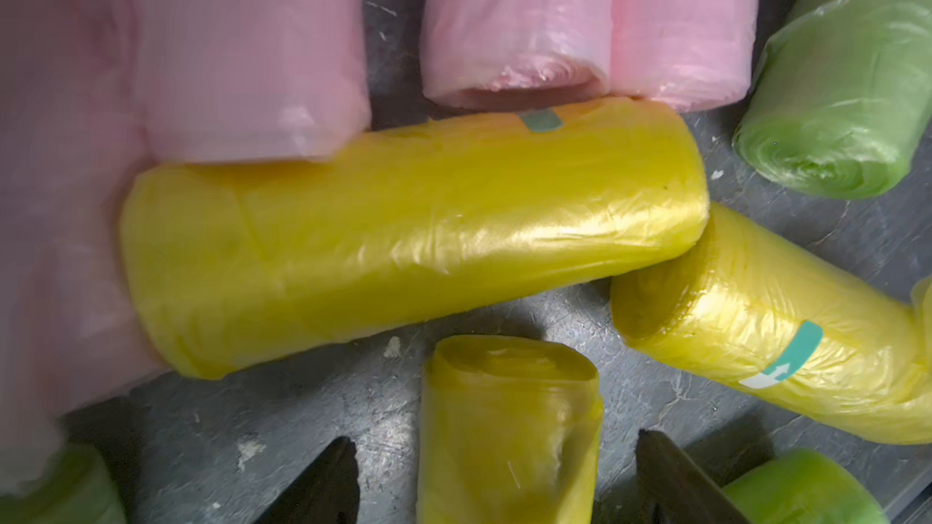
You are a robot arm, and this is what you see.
Question: Is the yellow roll @ <727, 312> leftwards compared to the claw? (yes/no)
Answer: No

Question: How far to go forward till I'm level with the green roll @ <858, 61>?
Answer: 7.0cm

Question: How far left or right of the fingertips is the pink roll @ <518, 17>?
Answer: 0.4cm to the right

Question: In which direction and by how much should the end effector translate sideways to align with the green roll @ <858, 61>?
Answer: 11.2cm to the right

Question: Looking down the gripper's axis, how far ahead of the tips is the pink roll @ <518, 17>?
Answer: 3.8cm

Question: Question for the scene: gripper goes 1cm ahead in its facing direction — is the yellow roll @ <727, 312> still beyond it? (yes/no)
Answer: Yes

Question: The yellow roll @ <727, 312>: does the gripper go up or down in its camera picture to point straight at it?
Answer: Up

